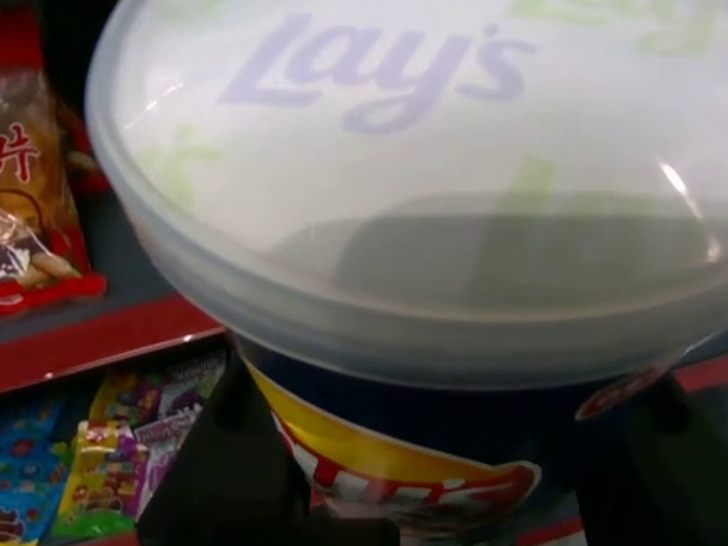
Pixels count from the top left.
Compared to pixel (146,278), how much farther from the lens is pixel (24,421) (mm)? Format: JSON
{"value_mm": 427}
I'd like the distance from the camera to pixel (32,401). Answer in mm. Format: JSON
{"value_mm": 895}
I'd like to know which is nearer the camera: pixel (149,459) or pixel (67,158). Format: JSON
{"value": "pixel (67,158)"}
